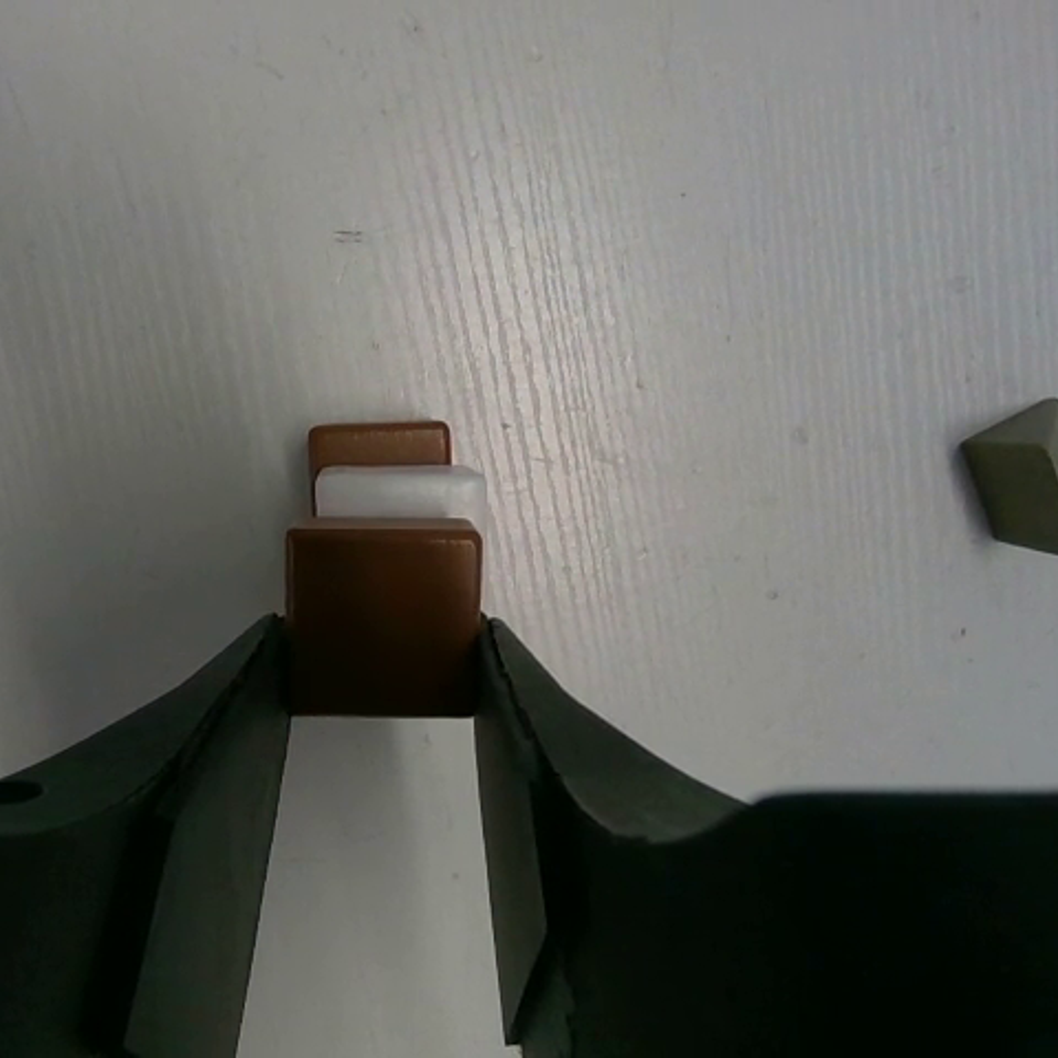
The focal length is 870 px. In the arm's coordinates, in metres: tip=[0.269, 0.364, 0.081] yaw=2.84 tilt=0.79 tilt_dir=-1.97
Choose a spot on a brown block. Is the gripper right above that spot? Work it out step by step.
Brown block: at (382, 589)
Spot straight below the gripper: (382, 638)
Gap right in the picture ≈ -0.001 m
Gap up in the picture ≈ 0.010 m
Picture right, in the arm's axes = (cos(yaw), sin(yaw)) = (cos(2.84), sin(2.84)) = (-0.955, 0.297)
Picture up, in the arm's axes = (-sin(yaw), cos(yaw)) = (-0.297, -0.955)
Move = gap right × picture right + gap up × picture up = -0.001 × (-0.955, 0.297) + 0.010 × (-0.297, -0.955) = (-0.002, -0.010) m
Target = tip + move = (0.269, 0.364) + (-0.002, -0.010) = (0.267, 0.354) m
Length of the move = √((-0.002)² + (-0.010)²) = 0.010 m
Lined up (within 0.02 m)? 0.010 < 0.02, so yes
